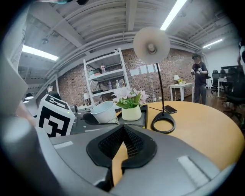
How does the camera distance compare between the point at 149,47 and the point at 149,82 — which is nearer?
the point at 149,47

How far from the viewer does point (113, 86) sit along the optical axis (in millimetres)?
1867

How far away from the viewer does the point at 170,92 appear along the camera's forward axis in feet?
6.020

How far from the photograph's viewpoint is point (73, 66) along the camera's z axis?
173.7cm

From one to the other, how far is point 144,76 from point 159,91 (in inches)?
30.56

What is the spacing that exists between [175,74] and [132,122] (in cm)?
270.7

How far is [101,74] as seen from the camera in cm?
121.5

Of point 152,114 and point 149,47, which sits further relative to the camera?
point 152,114

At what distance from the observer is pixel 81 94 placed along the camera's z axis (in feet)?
6.251

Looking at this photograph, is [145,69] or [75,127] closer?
[75,127]

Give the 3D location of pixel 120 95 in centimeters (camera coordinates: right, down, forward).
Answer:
(-1.7, -0.3, 30.2)

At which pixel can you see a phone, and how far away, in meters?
[170,109], 0.395 meters

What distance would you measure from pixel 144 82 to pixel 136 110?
172.3cm

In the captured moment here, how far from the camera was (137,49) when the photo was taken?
192 mm

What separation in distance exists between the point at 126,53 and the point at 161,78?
4.948ft

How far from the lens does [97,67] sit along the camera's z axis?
5.270 feet

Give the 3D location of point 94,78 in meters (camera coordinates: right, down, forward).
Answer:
(-0.691, -0.423, 1.226)

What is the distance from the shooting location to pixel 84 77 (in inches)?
71.52
